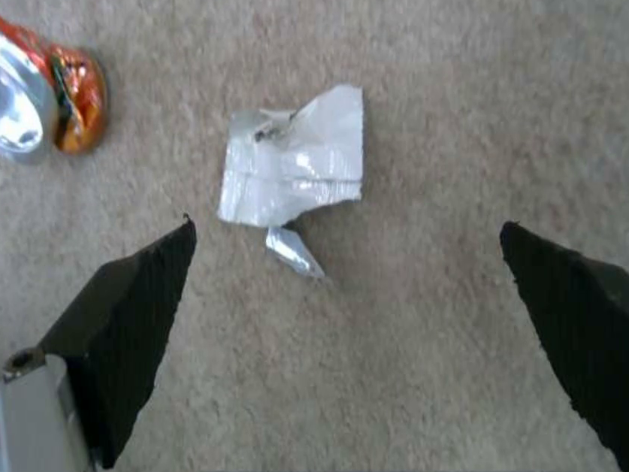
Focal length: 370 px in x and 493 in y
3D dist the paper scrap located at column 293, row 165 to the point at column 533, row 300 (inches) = 4
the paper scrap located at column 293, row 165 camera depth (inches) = 6
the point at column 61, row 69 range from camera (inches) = 8
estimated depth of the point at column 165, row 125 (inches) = 8
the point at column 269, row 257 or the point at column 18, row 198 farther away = point at column 18, row 198
